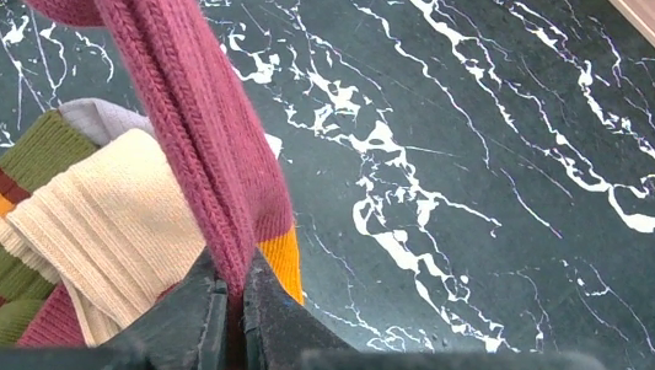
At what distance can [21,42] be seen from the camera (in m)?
0.294

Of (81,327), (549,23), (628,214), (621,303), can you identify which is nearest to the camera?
(81,327)

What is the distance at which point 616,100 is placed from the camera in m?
0.398

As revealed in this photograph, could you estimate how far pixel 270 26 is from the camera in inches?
13.59

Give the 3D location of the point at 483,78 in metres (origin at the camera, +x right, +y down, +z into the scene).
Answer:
(0.102, -0.071, 0.375)

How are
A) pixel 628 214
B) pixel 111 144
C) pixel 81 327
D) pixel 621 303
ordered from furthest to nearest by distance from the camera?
pixel 628 214 → pixel 621 303 → pixel 111 144 → pixel 81 327

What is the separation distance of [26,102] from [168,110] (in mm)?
228

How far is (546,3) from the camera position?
1.361 feet

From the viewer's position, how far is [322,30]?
35.5 centimetres

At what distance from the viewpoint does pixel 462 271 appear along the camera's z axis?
0.320 m

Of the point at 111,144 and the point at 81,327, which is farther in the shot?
the point at 111,144

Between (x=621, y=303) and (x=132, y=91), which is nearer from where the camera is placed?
(x=132, y=91)

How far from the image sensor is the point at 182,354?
0.072 m

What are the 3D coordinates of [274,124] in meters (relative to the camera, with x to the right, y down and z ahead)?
(-0.033, -0.036, 0.320)

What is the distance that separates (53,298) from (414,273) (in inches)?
7.60

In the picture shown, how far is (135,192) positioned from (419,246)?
0.546ft

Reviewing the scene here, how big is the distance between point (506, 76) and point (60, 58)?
290 mm

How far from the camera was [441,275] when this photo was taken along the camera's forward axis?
316 millimetres

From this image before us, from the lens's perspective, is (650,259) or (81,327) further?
(650,259)

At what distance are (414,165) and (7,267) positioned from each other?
0.234m

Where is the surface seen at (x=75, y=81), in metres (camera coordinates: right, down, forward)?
(-0.148, -0.061, 0.295)

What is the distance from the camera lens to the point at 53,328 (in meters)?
0.214

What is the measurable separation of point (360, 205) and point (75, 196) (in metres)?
0.161
